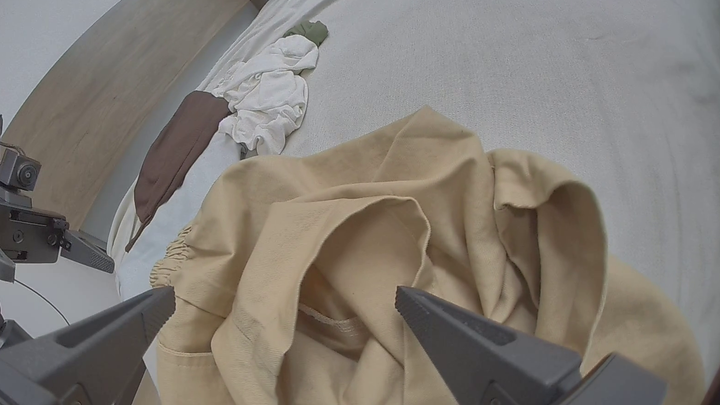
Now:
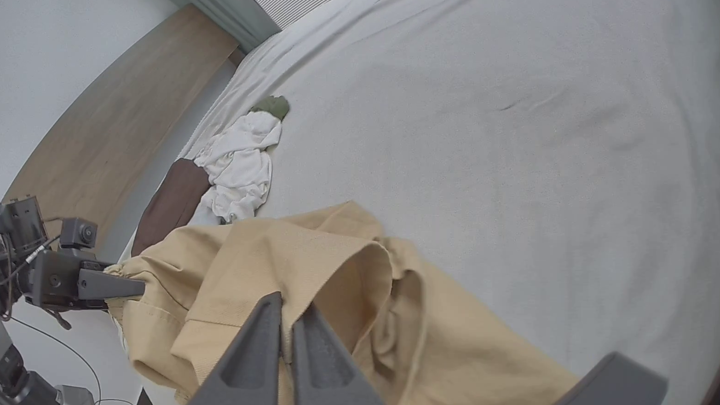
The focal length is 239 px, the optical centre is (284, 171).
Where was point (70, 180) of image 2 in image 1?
[74, 116]
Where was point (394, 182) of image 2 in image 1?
[479, 99]
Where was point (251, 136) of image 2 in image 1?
[283, 59]
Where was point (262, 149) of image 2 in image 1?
[295, 72]
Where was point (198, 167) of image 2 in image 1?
[216, 97]
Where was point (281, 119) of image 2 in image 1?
[318, 44]
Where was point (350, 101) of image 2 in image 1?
[408, 21]
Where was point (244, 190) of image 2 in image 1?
[274, 112]
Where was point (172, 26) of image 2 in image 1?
out of view
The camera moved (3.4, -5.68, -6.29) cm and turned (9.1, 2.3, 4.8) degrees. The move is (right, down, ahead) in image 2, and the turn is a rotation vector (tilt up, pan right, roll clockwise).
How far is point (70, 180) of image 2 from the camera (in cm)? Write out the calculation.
Same point in image 1: (74, 116)
Lens distortion: too large to triangulate
Estimated depth: about 67.6 cm
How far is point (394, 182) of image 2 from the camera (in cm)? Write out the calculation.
Same point in image 1: (479, 99)
Lens distortion: too large to triangulate
Estimated depth: about 23.1 cm
